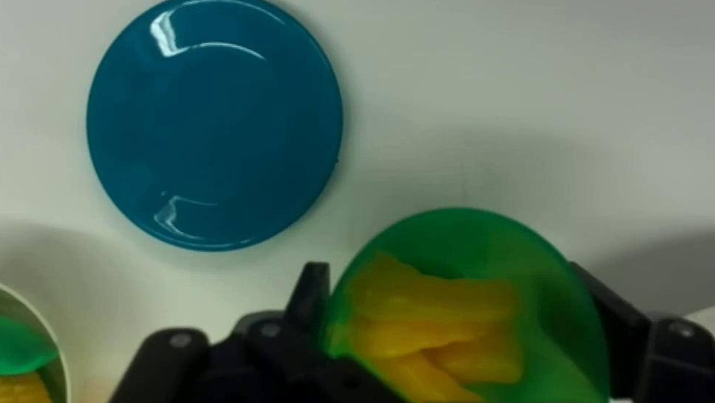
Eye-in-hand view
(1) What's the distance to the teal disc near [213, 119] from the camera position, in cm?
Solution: around 20.5cm
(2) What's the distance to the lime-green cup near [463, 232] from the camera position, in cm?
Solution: around 15.2cm
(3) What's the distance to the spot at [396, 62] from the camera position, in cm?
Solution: around 21.2cm
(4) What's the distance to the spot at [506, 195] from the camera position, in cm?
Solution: around 21.0cm
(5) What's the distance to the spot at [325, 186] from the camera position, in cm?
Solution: around 21.0cm
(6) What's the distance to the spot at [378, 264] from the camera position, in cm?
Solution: around 15.5cm
